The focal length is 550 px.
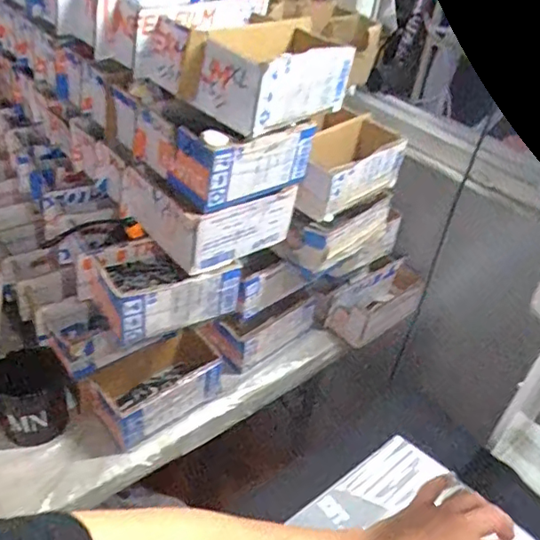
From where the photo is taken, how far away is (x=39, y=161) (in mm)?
821

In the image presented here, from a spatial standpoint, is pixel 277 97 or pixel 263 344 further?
pixel 263 344

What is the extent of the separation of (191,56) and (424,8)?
53.6 cm

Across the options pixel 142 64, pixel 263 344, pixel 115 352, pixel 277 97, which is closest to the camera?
pixel 277 97

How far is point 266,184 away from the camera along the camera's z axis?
0.615m

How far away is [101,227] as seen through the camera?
0.689 m

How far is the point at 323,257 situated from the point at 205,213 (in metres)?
0.213

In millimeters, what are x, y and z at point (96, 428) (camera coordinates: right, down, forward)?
(-224, 204, 709)

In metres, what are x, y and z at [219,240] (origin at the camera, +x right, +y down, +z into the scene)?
(-0.057, -0.034, 0.624)

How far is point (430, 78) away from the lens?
99.7cm

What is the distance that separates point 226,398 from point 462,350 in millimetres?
429

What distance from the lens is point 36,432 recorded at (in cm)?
69.6

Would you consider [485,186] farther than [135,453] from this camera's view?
Yes

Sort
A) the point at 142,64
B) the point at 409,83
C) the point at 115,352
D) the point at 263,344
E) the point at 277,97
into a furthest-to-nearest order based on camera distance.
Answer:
the point at 409,83 → the point at 263,344 → the point at 115,352 → the point at 142,64 → the point at 277,97

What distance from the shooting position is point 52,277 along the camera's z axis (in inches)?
28.78

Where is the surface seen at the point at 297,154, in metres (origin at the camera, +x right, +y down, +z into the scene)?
(0.032, -0.132, 0.626)

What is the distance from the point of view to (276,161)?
60.7cm

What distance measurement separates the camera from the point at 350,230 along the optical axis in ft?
2.464

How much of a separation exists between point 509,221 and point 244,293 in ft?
1.417

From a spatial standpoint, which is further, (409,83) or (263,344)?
(409,83)

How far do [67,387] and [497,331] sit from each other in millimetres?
681

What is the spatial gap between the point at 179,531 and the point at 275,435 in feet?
1.862

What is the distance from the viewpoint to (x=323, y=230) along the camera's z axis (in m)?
0.723
